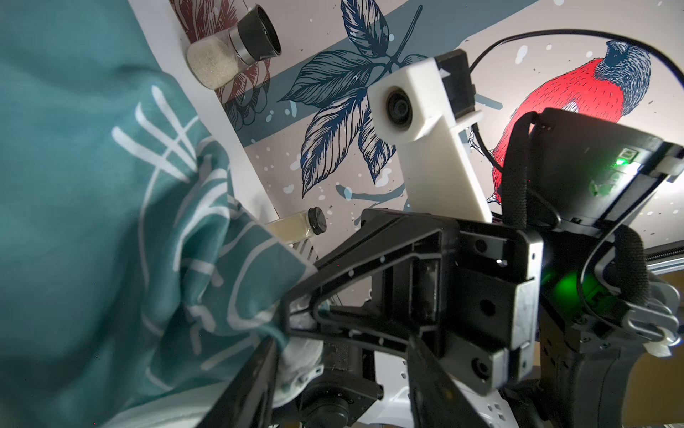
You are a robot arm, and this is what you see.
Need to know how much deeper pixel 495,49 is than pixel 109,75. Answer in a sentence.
Pixel 495,49 is farther by 30.3 cm.
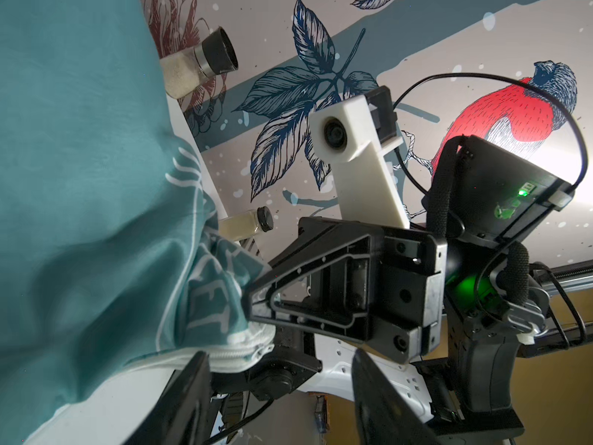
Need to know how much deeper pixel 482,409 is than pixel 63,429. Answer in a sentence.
Pixel 482,409 is farther by 11.4 cm.
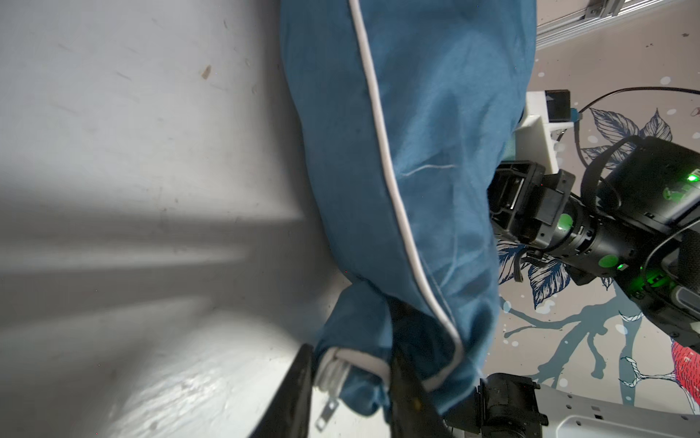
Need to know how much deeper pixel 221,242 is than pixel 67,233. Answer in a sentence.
Pixel 221,242 is farther by 4.1 cm.
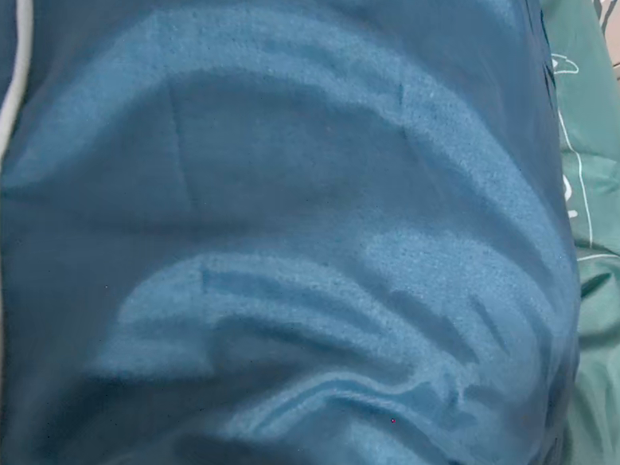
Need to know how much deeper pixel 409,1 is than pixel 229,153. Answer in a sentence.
Pixel 409,1 is farther by 3.8 cm.
